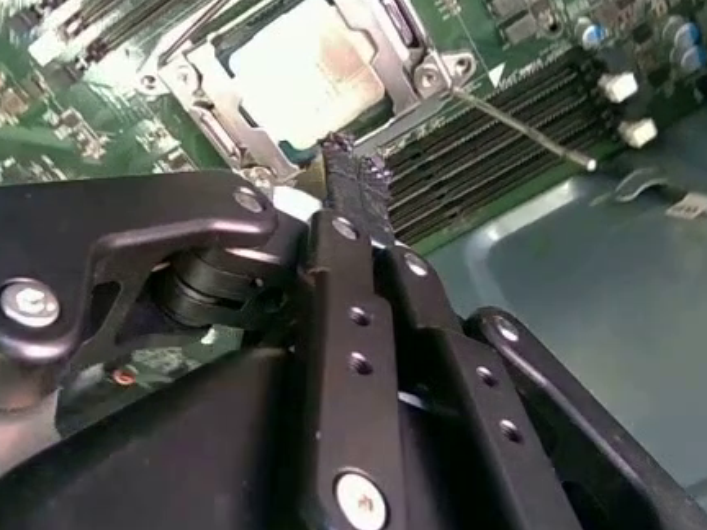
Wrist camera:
Query: Looking at this photo, what's the depth of the point at (607, 30)?
Result: I'd say 0.225 m.
Query: The point at (427, 349) from the point at (187, 4), distance?
Result: I get 0.154 m.
Query: Depth check: is the point at (427, 349) in front of the point at (369, 504) from the camera's point of view? Yes or no?
Result: no
Query: How much more distant from the viewpoint is the point at (460, 92) than the point at (689, 399)?
Result: The gap is 0.049 m.
Query: What is the distance between the camera and the point at (187, 4)?
Result: Approximately 0.203 m.
Query: what is distance between the point at (460, 92) and the point at (193, 61)
Result: About 0.091 m.
